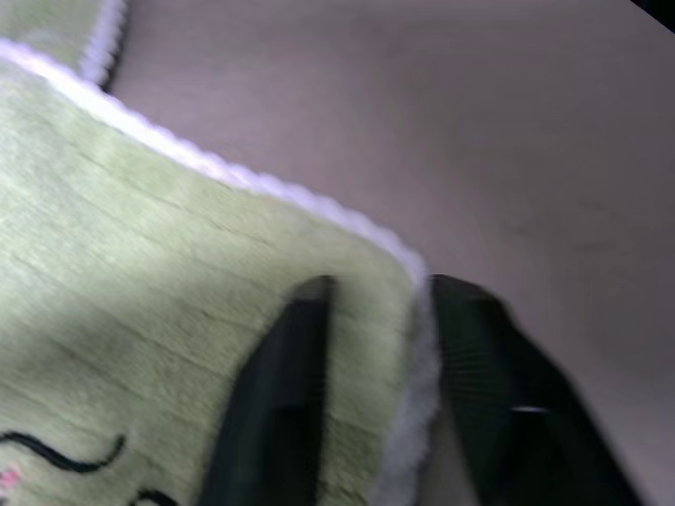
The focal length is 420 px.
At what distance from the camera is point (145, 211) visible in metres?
0.113

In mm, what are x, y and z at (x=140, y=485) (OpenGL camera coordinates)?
(-40, -48, -84)

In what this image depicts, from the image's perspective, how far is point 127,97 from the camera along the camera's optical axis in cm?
13.9

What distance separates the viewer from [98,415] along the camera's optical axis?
3.53 inches

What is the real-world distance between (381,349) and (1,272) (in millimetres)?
95

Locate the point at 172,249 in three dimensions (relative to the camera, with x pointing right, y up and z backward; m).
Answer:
(-0.044, 0.001, -0.111)

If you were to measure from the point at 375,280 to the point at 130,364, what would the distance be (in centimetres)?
6.1

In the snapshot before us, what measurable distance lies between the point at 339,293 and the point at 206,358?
0.033 metres

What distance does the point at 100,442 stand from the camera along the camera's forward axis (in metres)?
0.087

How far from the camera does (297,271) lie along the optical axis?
0.330 ft

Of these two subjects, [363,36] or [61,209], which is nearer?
[61,209]

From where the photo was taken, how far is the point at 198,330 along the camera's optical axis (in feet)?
0.303

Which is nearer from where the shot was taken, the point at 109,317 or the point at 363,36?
the point at 109,317

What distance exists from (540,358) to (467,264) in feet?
0.157

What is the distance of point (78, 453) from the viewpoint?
8.5cm

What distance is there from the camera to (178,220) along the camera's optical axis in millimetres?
113

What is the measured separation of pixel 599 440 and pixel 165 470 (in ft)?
0.264

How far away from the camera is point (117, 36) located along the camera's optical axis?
150 mm

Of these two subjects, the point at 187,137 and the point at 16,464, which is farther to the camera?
the point at 187,137

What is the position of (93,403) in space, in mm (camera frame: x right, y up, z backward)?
(-54, -33, -91)
